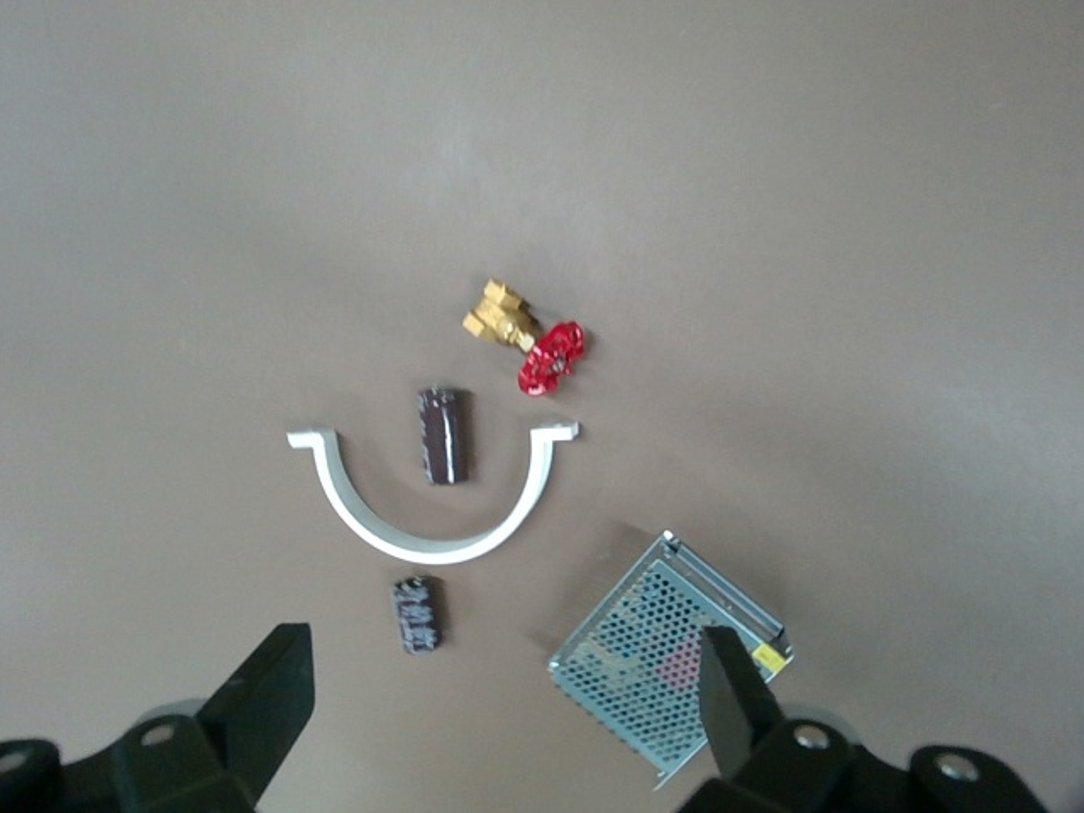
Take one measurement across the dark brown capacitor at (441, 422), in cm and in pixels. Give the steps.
Real size ≈ 6.2 cm
Endpoints: (440, 388), (444, 483)
Apparent size = √((444 - 440)² + (483 - 388)²) = 95 px
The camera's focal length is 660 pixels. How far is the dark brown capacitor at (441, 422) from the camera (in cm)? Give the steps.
Depth = focal length · real size / apparent size = 660 · 6.2 / 95 = 43.1 cm
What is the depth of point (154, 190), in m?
0.465
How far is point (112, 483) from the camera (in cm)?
51.4
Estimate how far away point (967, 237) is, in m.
0.366
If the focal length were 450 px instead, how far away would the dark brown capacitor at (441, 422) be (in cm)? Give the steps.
Depth = focal length · real size / apparent size = 450 · 6.2 / 95 = 29.4 cm
